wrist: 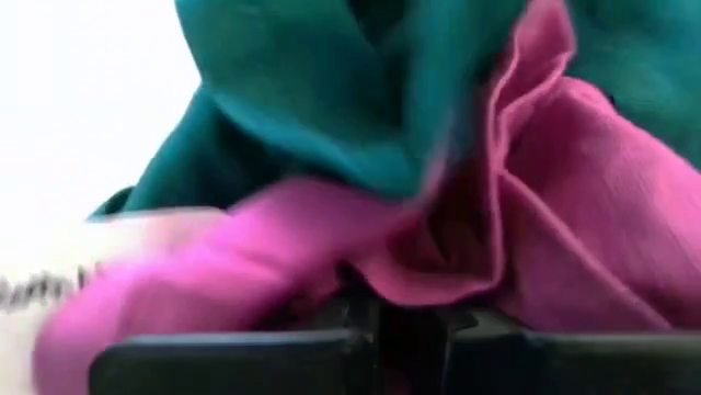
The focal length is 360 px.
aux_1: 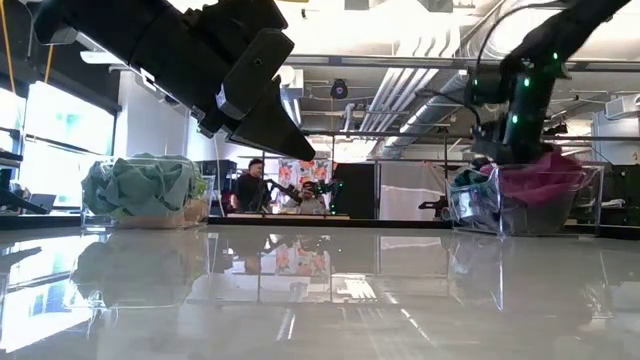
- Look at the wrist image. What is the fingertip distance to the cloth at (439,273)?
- The cloth at (439,273) is 2.8 cm away.
